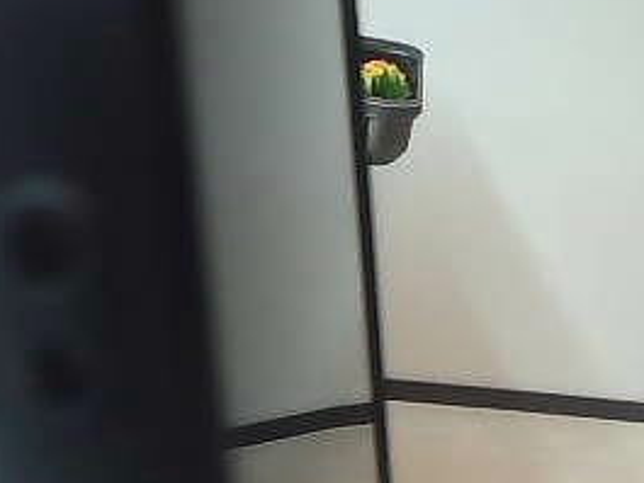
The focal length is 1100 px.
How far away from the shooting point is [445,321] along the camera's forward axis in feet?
7.69

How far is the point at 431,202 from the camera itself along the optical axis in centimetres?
226.6

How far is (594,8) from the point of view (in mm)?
2107

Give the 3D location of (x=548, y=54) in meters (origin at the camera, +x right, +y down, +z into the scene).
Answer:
(0.440, -0.365, 2.144)

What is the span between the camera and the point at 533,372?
2.36 meters

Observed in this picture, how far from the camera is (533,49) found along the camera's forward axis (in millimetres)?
2143

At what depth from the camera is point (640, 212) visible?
2.23m

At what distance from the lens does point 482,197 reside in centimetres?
225.3

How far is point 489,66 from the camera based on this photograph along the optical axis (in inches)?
85.17

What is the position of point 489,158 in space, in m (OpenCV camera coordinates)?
(0.339, -0.168, 2.224)

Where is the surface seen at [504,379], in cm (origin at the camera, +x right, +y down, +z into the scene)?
(39.8, 30.3, 237.4)

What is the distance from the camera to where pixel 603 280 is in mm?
2281

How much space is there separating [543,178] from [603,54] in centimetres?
27.1
